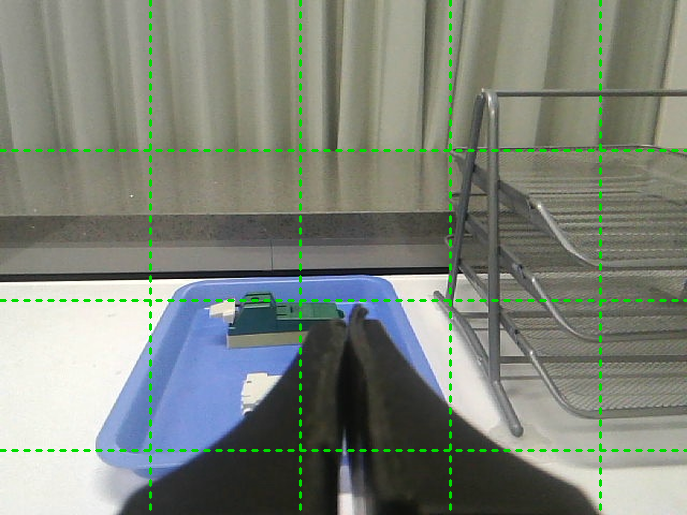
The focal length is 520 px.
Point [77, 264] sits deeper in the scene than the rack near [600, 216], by 21.6 centimetres.
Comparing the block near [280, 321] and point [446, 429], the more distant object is the block near [280, 321].
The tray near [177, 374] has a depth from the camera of 50.6 centimetres.
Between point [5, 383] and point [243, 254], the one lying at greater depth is point [243, 254].
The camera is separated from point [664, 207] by 53.4 centimetres.
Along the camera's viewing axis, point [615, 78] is 123.8 centimetres out.
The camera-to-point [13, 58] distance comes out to 116.3 centimetres.
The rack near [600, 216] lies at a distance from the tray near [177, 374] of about 44.0 centimetres.
